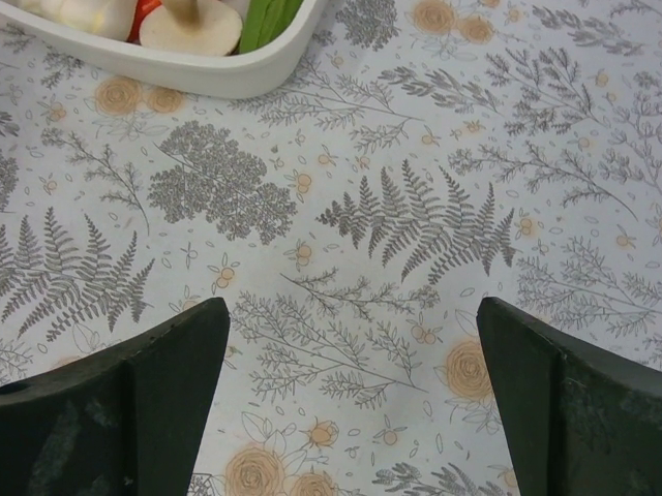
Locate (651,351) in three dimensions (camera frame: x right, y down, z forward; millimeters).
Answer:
(241, 78, 321)

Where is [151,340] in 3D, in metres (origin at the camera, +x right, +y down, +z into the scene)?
(-0.041, 0.021, 0.105)

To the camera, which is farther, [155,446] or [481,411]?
[481,411]

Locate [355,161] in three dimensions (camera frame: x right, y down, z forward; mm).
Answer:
(20, -71, 369)

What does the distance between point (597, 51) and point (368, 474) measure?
41.0cm

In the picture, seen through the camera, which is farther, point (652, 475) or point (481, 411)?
point (481, 411)

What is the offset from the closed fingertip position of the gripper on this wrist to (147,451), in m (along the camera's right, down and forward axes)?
(-0.046, 0.023, -0.054)

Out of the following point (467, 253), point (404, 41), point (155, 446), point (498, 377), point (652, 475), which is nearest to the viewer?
point (652, 475)

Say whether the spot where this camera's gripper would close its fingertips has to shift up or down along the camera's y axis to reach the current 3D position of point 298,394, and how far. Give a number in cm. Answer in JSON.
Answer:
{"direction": "down", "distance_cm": 8.5}

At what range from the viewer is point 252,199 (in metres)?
0.362

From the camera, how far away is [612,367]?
8.3 centimetres

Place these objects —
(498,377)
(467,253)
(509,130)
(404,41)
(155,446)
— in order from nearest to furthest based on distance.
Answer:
(155,446), (498,377), (467,253), (509,130), (404,41)

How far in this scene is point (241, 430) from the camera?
1.035ft

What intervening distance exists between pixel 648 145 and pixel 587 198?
0.259ft

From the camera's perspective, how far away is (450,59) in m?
0.394

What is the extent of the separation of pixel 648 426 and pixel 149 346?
95 mm

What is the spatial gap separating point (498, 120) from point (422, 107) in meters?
0.066

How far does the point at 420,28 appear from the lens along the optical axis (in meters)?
0.404

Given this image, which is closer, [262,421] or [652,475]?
[652,475]

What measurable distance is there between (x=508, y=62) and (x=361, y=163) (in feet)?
0.548

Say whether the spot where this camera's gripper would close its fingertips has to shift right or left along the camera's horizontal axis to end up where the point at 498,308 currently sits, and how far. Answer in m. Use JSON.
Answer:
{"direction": "right", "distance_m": 0.043}

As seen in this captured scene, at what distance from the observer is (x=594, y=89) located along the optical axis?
38.3cm

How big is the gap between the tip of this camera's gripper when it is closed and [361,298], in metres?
0.191

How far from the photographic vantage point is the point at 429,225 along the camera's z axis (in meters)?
0.353

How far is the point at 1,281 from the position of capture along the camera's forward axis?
34.9 cm

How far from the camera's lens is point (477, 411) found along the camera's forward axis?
314 millimetres

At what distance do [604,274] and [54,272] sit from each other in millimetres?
426
